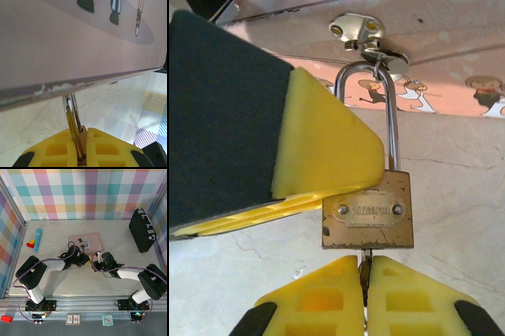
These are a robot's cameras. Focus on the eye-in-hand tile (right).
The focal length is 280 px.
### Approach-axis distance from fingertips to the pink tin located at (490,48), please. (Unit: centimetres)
roughly 3.5 cm

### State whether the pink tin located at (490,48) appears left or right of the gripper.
right

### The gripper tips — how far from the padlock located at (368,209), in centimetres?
roughly 2.4 cm

